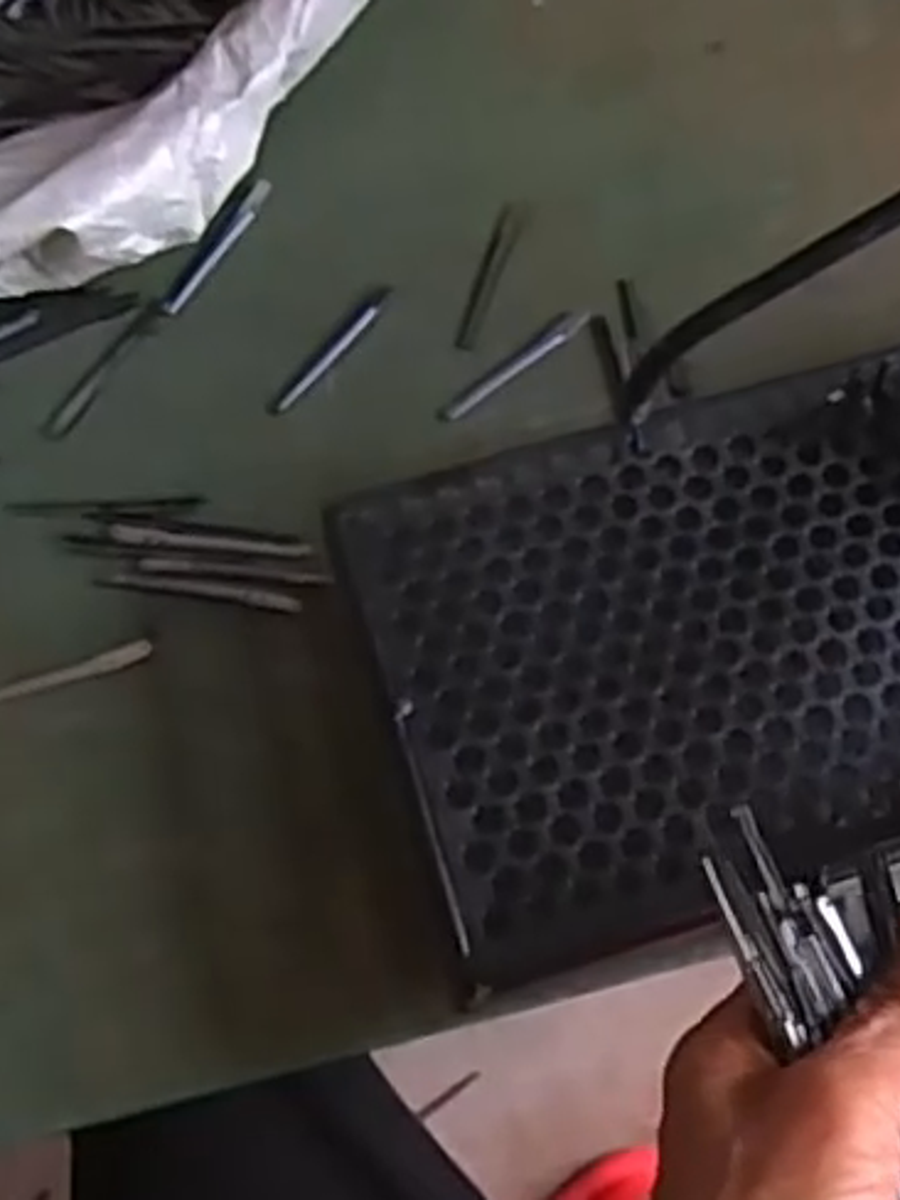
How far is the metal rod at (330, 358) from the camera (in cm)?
49.2
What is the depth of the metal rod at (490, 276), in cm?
50.5
